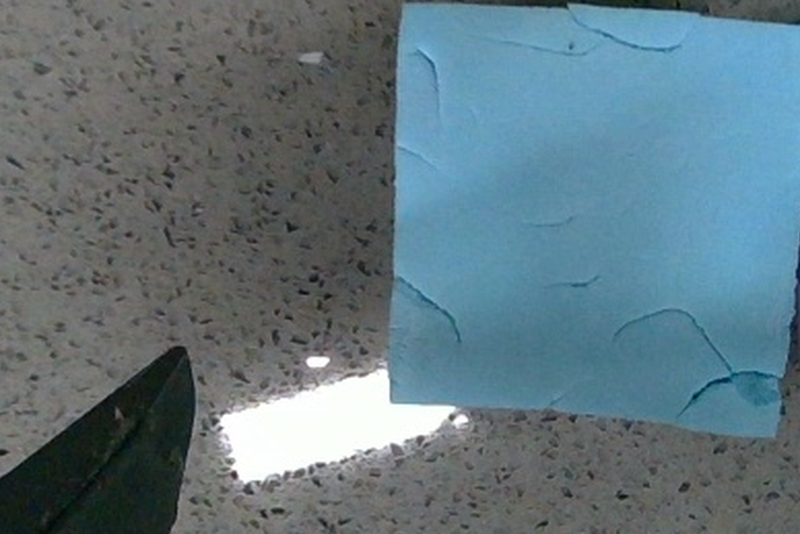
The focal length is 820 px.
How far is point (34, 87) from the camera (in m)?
0.18
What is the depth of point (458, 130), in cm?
11.7
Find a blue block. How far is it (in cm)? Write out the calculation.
Position in the image: (605, 163)
Edges: (397, 193), (799, 232)
Apparent size = sqrt((799 - 397)^2 + (232 - 193)^2) = 404 px
True size ≈ 5.7 cm
Depth = focal length * true size / apparent size = 820 * 5.7 / 404 = 11.6 cm
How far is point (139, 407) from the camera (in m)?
0.09
